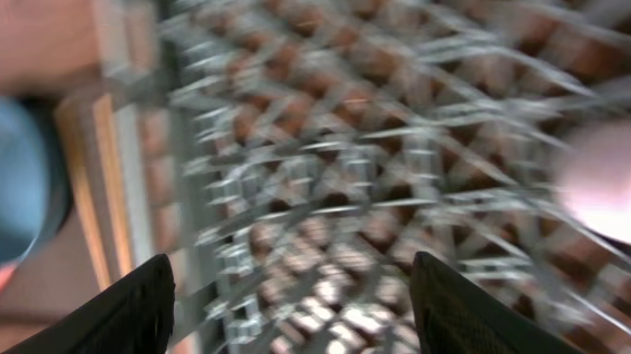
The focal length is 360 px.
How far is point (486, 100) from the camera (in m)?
0.259
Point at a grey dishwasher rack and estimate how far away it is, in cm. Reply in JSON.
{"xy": [378, 154], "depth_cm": 29.1}
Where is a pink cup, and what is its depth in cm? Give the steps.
Position in the image: (605, 180)
Edge pixels: (599, 124), (599, 234)
Span in the image = 234 - 124 = 110 px
Real span ≈ 7.2 cm
Distance = focal length × real span / span in the image = 360 × 7.2 / 110 = 23.6 cm
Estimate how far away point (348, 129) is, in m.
0.301
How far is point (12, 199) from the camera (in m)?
0.483
